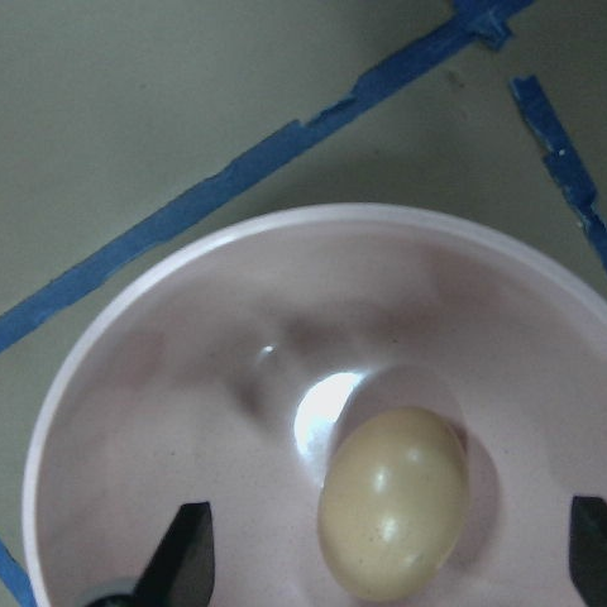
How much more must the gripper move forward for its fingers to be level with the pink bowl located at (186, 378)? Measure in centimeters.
Approximately 1.5 centimeters.

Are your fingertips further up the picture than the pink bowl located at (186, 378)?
No.

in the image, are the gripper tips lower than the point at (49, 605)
No.

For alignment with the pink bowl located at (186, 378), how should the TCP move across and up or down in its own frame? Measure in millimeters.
Left by 58 millimeters and up by 35 millimeters.

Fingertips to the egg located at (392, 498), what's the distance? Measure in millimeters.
Approximately 6 millimeters.

